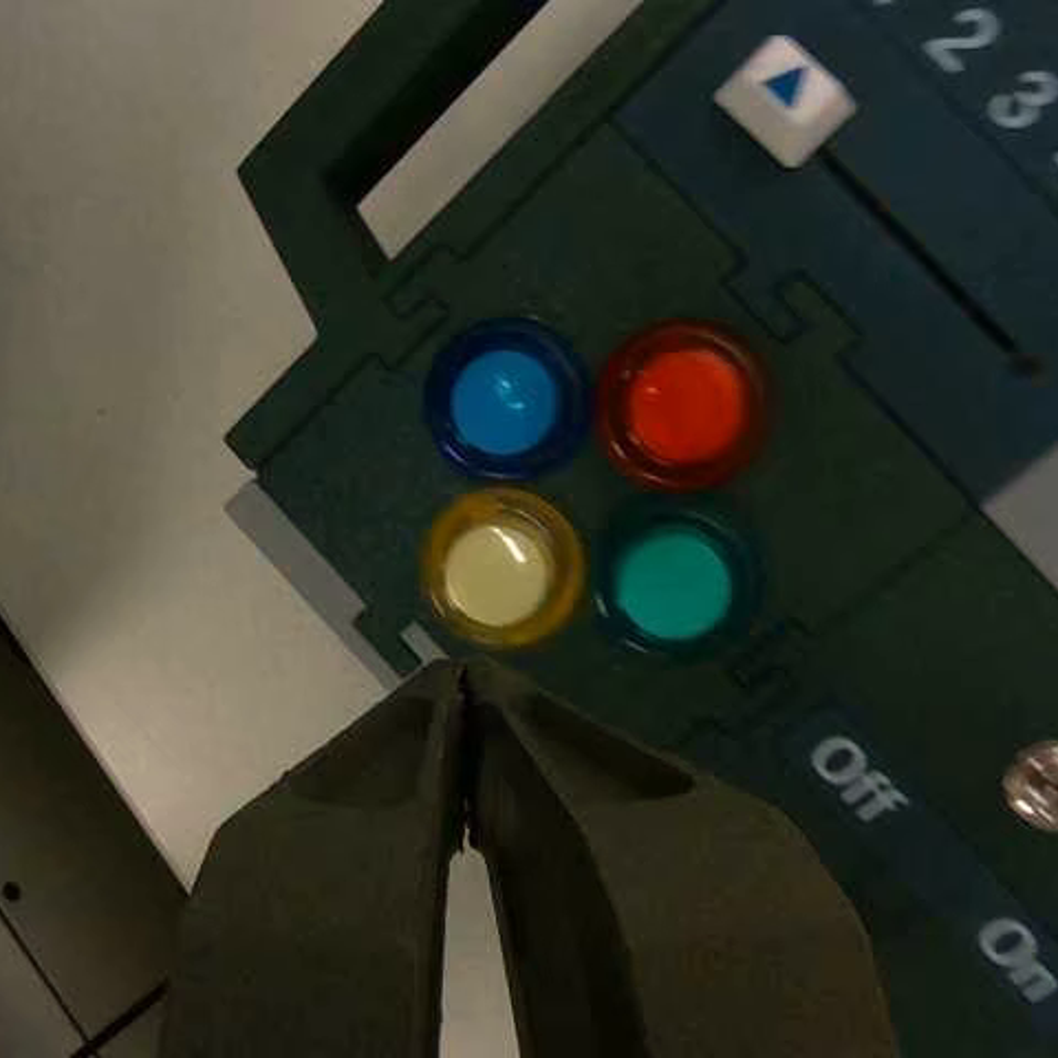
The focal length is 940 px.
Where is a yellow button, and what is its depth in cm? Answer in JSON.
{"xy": [501, 565], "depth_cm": 18.5}
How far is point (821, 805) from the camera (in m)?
0.185
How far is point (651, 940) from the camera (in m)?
0.069
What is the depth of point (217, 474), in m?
0.287
